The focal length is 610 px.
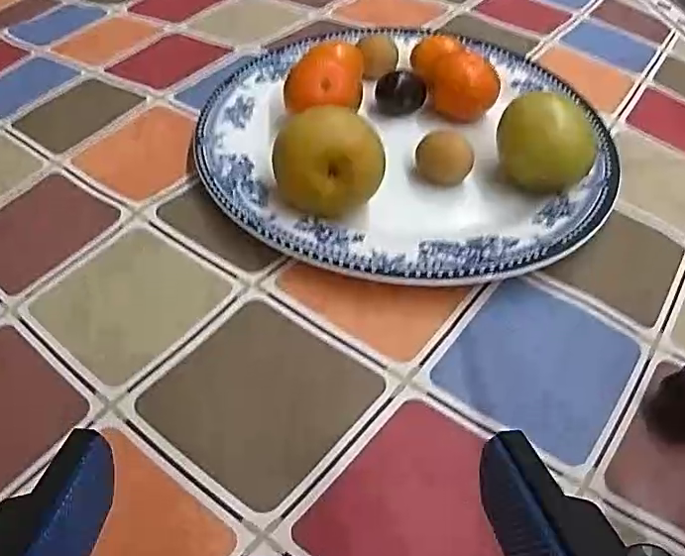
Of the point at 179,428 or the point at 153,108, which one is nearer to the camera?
the point at 179,428

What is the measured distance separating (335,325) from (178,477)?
0.083 meters

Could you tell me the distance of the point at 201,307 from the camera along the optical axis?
0.239 m

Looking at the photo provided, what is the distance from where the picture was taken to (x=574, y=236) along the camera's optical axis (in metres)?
0.248

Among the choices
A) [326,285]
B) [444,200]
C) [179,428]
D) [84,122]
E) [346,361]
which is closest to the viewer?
[179,428]

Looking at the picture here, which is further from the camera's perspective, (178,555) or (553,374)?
(553,374)

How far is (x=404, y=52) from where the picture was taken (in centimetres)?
36.2

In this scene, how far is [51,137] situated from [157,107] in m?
0.066

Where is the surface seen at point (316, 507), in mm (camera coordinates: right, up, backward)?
(-7, -73, -185)

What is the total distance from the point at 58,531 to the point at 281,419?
0.401 feet

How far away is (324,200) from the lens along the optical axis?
9.81 inches

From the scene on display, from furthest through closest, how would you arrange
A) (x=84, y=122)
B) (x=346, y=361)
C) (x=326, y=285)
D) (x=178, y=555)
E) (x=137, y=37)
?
1. (x=137, y=37)
2. (x=84, y=122)
3. (x=326, y=285)
4. (x=346, y=361)
5. (x=178, y=555)

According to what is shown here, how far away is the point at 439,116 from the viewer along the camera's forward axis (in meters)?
0.324

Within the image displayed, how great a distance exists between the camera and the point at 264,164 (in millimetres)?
288

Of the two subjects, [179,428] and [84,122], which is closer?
[179,428]

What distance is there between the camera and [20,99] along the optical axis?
0.354m

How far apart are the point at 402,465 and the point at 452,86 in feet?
0.657

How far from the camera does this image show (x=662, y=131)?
333mm

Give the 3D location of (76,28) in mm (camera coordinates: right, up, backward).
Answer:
(-209, 201, -425)

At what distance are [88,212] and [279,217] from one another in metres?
0.098

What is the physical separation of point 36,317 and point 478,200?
0.204m

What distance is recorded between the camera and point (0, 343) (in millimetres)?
225

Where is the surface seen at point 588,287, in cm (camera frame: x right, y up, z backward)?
(10.6, -0.4, -24.8)
